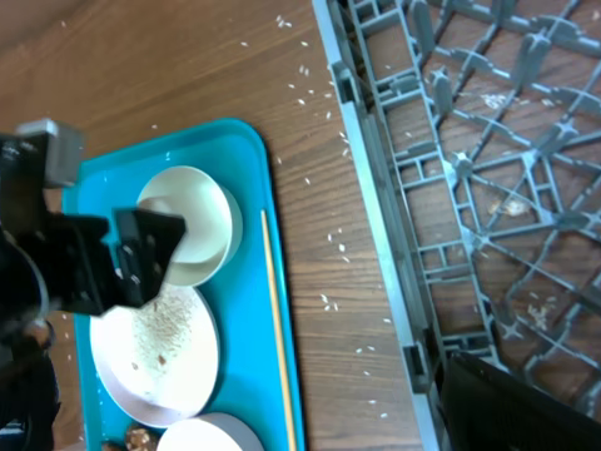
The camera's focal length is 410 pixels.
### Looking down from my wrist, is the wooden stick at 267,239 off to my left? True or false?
False.

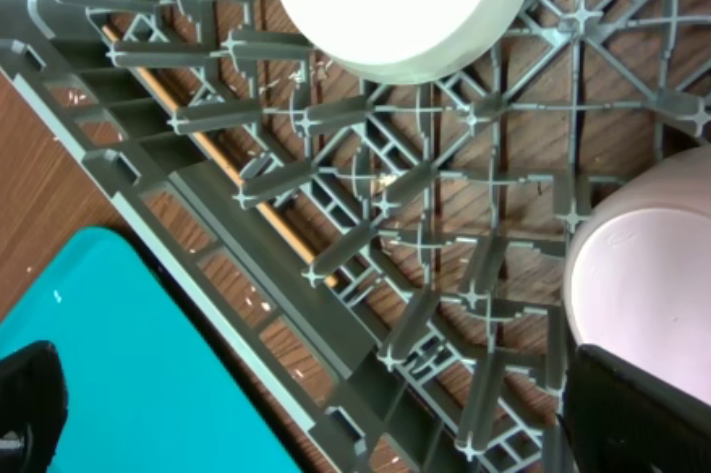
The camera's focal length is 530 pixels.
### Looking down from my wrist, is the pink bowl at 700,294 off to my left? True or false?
False.

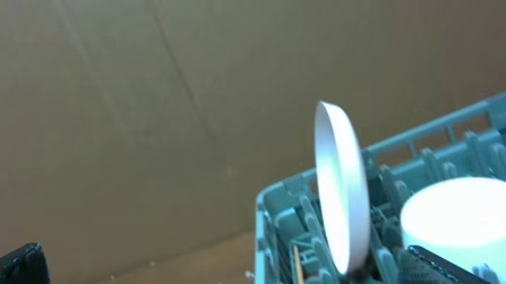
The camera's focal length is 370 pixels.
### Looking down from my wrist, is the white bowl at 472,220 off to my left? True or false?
False.

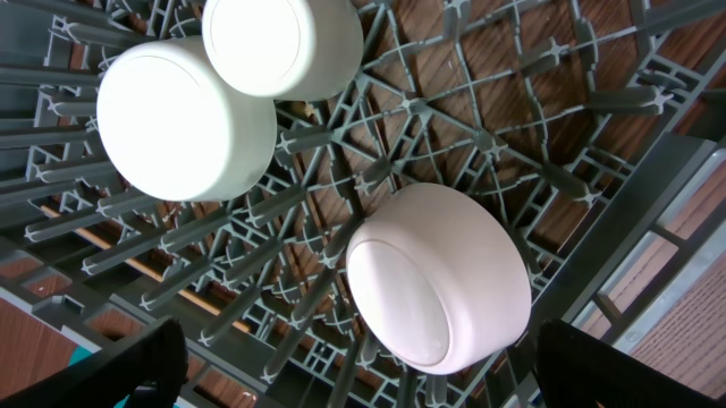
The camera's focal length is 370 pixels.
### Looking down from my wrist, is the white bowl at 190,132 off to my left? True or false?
True.

